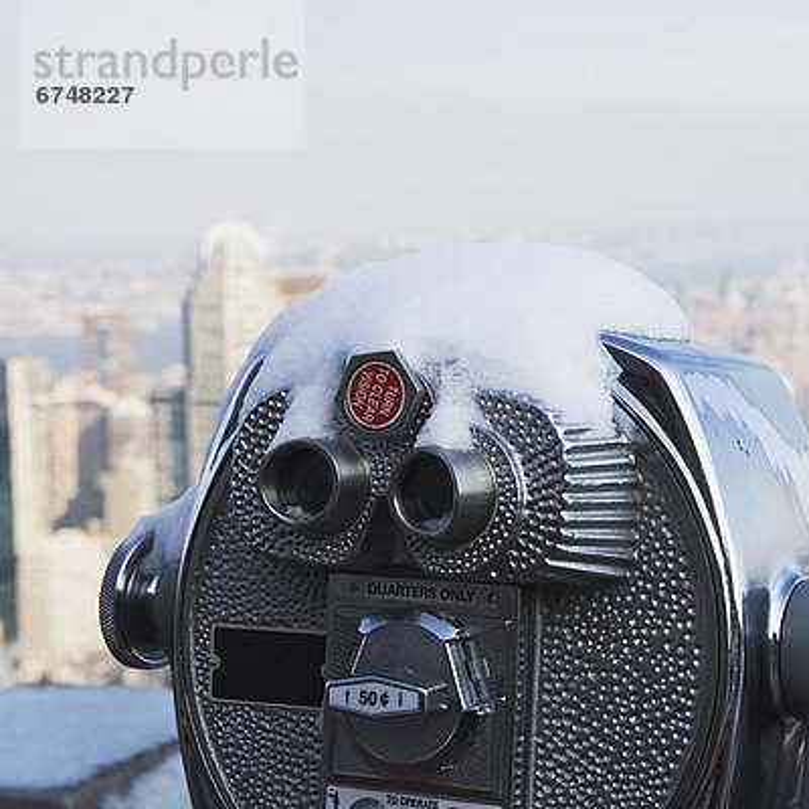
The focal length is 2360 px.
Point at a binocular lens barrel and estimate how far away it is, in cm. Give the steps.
Location: (314, 484)
Edge pixels: (259, 478), (369, 490)
Span in pixels = sqrt((369 - 259)^2 + (490 - 478)^2) = 111 px
Physical span ≈ 5.7 cm
Depth = focal length * physical span / span in pixels = 2360 * 5.7 / 111 = 121.2 cm
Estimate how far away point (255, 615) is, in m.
1.28
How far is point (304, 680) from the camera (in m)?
1.26
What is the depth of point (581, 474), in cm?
117.5
